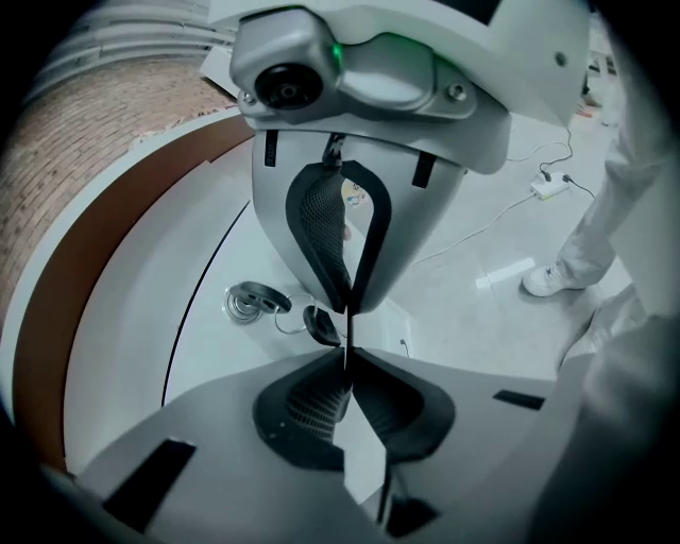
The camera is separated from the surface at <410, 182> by 3in.
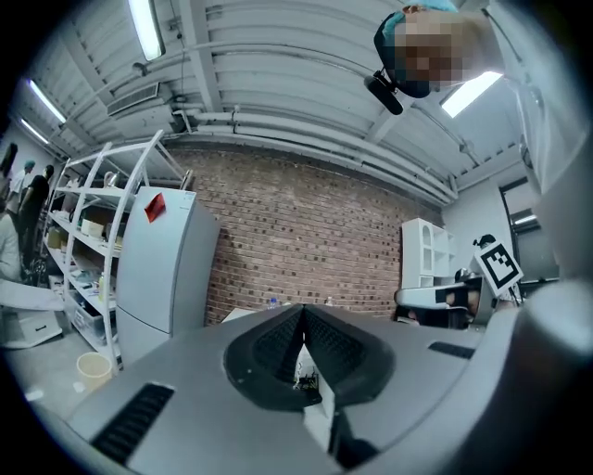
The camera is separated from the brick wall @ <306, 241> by 54in.
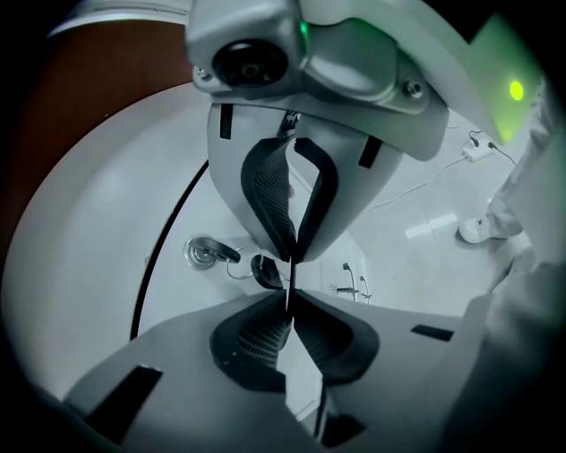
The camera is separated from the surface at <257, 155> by 3in.
